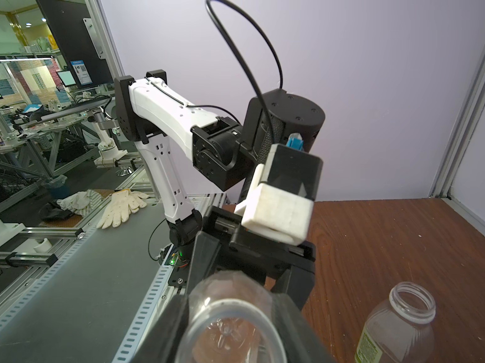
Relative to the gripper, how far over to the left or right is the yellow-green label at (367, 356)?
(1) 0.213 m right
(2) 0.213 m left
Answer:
(1)
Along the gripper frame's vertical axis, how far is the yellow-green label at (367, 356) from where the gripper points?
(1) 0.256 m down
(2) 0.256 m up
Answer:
(1)
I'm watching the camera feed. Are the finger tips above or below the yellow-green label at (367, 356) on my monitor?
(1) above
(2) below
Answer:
(1)
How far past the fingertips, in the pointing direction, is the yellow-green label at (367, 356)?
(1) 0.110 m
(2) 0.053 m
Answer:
(1)
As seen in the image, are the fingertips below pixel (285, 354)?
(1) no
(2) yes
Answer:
(1)
